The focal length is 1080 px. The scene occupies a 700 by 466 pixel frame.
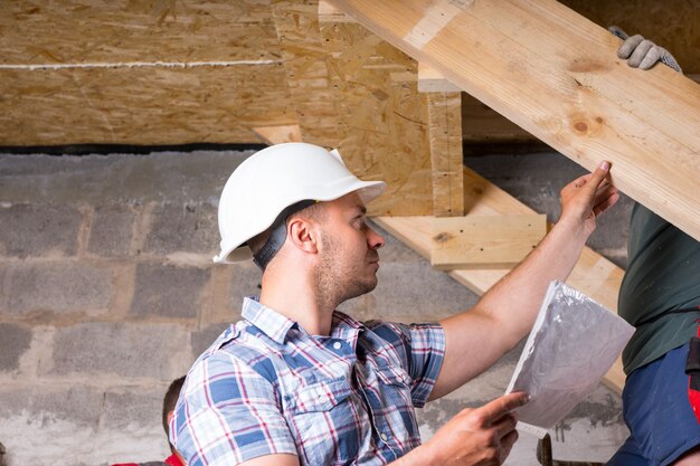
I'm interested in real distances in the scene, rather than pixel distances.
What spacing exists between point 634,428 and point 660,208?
27.2 inches

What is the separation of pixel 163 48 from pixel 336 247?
4.40 ft

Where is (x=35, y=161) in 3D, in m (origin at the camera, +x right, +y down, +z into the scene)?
(-1.22, -0.28, 4.17)

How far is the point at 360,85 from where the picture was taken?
3.15 metres

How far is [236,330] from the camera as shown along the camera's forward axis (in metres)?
2.43

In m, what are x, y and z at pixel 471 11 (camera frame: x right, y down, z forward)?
(0.26, -0.48, 2.33)

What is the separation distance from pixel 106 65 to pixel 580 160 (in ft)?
6.37

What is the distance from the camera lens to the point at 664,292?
103 inches

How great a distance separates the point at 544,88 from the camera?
87.7 inches

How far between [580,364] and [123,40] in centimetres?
191

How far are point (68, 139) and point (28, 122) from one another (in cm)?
17

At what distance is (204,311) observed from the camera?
3.85m

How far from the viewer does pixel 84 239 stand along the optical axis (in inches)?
157

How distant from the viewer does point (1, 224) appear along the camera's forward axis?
4.05m

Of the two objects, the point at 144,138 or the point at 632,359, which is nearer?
the point at 632,359

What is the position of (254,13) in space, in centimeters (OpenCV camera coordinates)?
(-30, -69, 338)

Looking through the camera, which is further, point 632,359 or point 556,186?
point 556,186

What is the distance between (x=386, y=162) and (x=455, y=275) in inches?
21.3

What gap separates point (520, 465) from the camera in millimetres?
3551

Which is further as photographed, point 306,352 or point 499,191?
point 499,191

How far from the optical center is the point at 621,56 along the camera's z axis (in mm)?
2242
